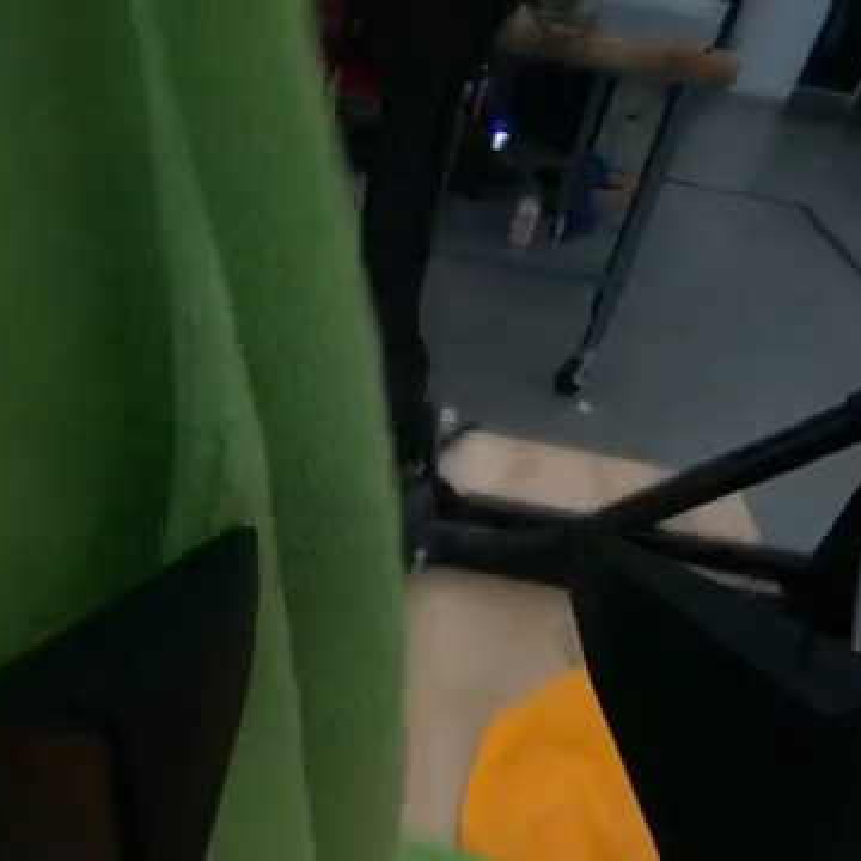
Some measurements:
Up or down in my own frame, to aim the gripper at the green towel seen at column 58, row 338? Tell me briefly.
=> It's up.
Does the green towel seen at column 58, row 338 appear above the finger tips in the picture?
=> Yes.
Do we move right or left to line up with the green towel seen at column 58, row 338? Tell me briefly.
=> Should be left.
